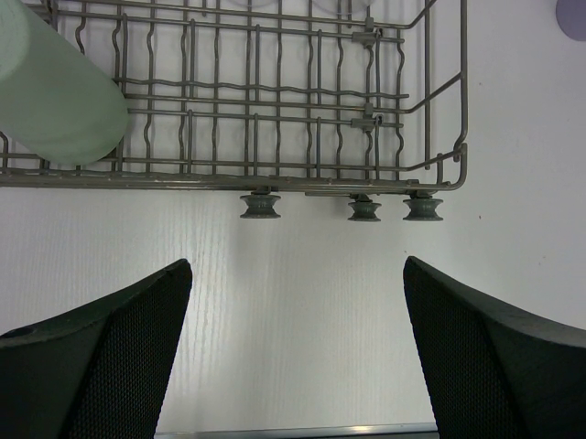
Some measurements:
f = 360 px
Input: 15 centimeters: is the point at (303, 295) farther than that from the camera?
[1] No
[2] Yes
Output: 2
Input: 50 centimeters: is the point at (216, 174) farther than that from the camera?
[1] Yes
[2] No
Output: 2
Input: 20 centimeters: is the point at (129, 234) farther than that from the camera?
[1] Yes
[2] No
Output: 1
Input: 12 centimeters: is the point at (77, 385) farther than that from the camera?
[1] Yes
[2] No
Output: 2
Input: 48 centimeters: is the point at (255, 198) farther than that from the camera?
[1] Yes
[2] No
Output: 2
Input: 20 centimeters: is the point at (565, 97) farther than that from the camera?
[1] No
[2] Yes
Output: 2
